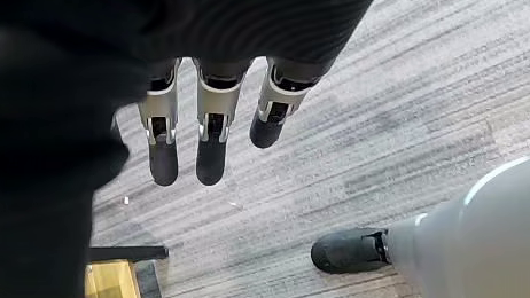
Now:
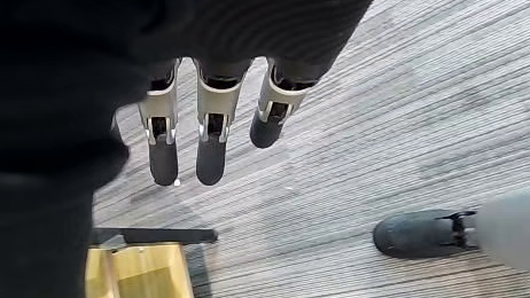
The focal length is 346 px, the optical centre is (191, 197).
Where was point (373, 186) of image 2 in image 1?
[307, 200]
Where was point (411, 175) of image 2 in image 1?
[338, 190]
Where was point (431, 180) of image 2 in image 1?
[355, 194]
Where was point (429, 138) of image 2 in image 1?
[351, 156]
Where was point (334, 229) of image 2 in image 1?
[275, 242]
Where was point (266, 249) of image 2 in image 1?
[215, 263]
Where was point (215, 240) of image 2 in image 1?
[165, 256]
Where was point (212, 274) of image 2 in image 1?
[164, 290]
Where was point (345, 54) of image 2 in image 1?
hidden
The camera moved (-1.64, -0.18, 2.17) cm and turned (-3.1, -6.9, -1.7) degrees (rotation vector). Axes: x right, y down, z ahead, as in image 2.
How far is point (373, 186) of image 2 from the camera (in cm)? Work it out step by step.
Match in image 1: (307, 200)
Lens distortion: small
Without the rotation = (307, 200) rotated by (3.1, 6.9, 1.7) degrees = (356, 185)
Disparity in x = 356 - 373 = -17 px
Pixels from centre = 356 - 191 = 165 px
Depth = (focal length × move right - pixels from centre × move ahead) / disparity = (346 × (-1.64) - 165 × 2.17) / (-17) = (-567.44 - 358.05) / (-17) = -925.49 / (-17) = 54.4 cm
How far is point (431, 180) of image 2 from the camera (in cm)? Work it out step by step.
Match in image 1: (355, 194)
Lens distortion: small
Without the rotation = (355, 194) rotated by (3.1, 6.9, 1.7) degrees = (410, 180)
Disparity in x = 410 - 431 = -21 px
Pixels from centre = 410 - 191 = 219 px
Depth = (focal length × move right - pixels from centre × move ahead) / disparity = (346 × (-1.64) - 219 × 2.17) / (-21) = (-567.44 - 475.23) / (-21) = -1042.67 / (-21) = 49.7 cm
